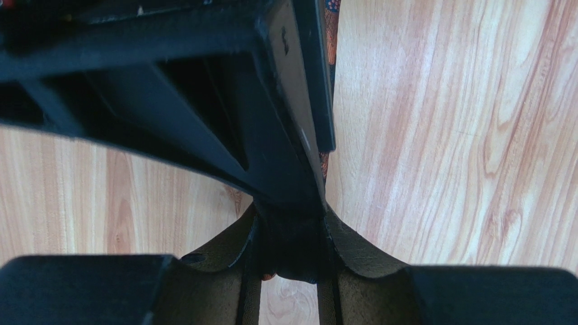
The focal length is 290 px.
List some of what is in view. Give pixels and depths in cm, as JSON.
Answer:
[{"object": "dark roll", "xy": [291, 254], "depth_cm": 11.7}]

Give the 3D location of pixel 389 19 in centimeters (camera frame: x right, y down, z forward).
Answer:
(4.4, -6.8, 13.5)

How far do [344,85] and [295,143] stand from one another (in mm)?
78

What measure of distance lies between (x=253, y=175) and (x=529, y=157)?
141 mm

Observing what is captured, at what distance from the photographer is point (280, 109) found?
0.213ft

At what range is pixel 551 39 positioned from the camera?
5.24 inches

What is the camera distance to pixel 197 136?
0.251 ft

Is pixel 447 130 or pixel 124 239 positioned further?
pixel 124 239

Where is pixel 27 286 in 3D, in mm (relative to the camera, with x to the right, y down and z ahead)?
(-29, 13, 32)

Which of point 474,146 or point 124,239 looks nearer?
point 474,146

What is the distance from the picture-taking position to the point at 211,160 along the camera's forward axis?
8.6 cm

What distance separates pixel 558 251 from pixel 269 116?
178mm

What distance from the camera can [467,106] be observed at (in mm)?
141

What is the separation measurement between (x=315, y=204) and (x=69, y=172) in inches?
5.59

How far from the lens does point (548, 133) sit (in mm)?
141

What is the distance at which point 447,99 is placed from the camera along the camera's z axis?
5.55 inches

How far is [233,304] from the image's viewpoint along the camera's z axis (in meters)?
0.059

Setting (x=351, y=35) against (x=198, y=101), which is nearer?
(x=198, y=101)
